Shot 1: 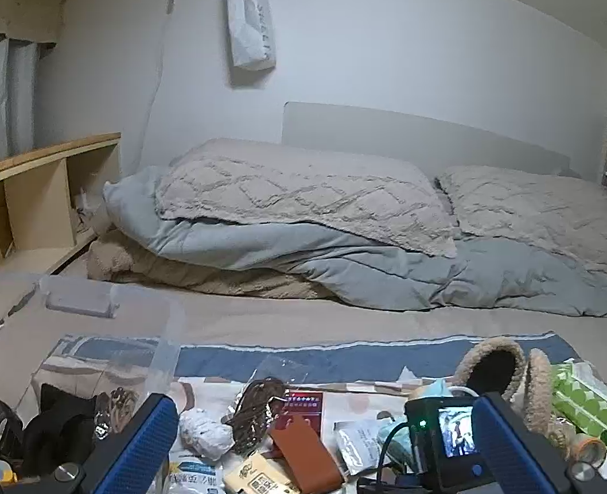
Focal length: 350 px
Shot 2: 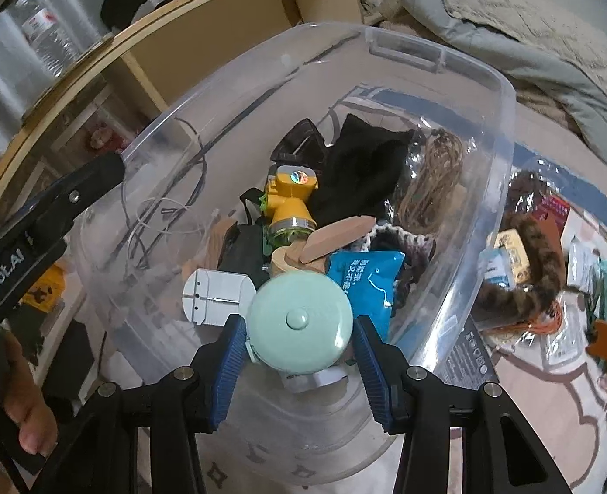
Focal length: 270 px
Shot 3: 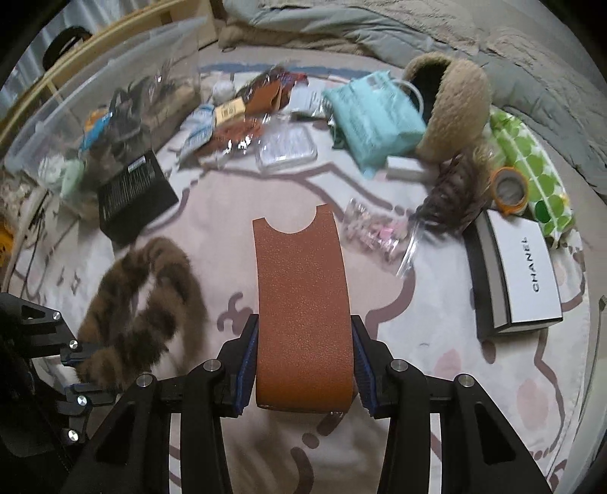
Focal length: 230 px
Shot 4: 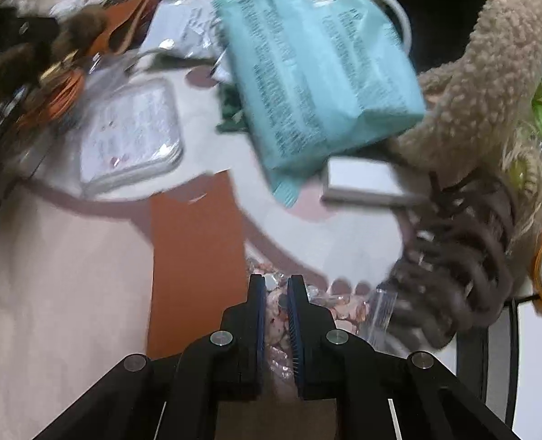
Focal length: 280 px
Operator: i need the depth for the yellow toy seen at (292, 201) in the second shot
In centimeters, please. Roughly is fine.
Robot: 28 cm
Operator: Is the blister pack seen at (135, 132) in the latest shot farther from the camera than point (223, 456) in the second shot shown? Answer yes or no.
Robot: no
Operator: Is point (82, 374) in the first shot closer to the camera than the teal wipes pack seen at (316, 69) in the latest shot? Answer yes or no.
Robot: no
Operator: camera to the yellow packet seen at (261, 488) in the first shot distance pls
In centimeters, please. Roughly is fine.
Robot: 30 cm
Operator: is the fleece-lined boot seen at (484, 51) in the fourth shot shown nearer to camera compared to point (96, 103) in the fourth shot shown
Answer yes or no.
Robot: yes
